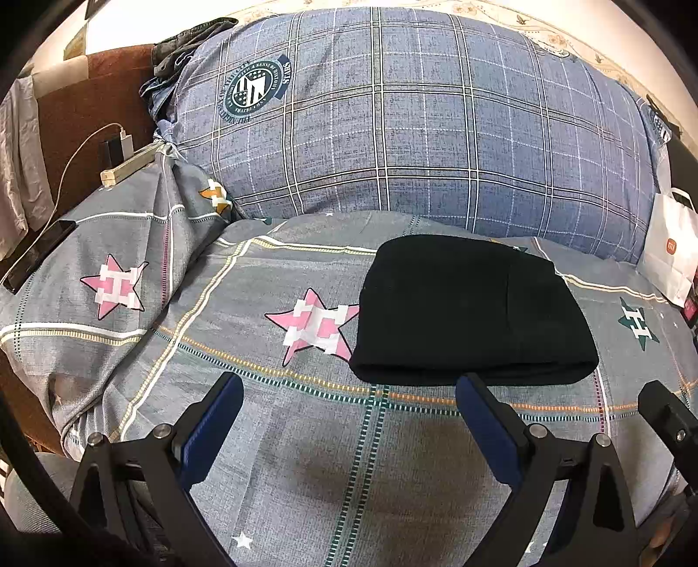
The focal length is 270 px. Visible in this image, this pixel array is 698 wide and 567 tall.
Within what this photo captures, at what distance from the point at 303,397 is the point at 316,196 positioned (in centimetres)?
35.1

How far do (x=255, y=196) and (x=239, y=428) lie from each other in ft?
1.343

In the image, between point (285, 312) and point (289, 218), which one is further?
point (289, 218)

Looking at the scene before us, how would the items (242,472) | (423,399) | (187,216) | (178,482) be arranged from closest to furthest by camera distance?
1. (178,482)
2. (242,472)
3. (423,399)
4. (187,216)

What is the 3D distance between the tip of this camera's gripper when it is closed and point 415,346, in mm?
60

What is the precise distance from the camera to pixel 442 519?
0.124 meters

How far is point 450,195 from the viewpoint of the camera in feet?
1.308

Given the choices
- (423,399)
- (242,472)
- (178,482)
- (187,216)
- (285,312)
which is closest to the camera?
(178,482)

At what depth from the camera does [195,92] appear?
361 mm

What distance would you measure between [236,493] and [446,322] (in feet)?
0.641

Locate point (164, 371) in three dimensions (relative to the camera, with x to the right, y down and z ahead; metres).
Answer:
(-0.184, 0.073, 0.218)

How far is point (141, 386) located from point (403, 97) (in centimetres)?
53.1

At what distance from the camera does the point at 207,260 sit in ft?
1.190

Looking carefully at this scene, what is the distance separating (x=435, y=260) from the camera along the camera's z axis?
0.719ft

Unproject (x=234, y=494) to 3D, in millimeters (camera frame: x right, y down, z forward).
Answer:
(-80, 140, 140)

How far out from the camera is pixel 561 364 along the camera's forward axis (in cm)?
15.9

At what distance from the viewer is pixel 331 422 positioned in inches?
7.13

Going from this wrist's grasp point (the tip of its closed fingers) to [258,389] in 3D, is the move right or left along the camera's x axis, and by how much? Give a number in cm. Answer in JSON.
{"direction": "left", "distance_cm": 7.3}

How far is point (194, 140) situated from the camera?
40.4 centimetres

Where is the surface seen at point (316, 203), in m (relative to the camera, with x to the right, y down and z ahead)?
(-0.053, -0.166, 0.446)

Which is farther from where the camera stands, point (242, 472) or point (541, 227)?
point (541, 227)

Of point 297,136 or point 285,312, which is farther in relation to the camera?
point 297,136

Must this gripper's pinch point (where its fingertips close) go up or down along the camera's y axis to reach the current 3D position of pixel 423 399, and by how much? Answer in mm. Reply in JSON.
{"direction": "down", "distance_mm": 42}

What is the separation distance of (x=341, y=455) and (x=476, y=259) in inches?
7.53

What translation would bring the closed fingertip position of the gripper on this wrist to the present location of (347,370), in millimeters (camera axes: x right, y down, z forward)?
(1, 24, 81)

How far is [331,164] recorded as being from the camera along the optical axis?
403mm

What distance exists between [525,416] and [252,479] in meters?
0.212
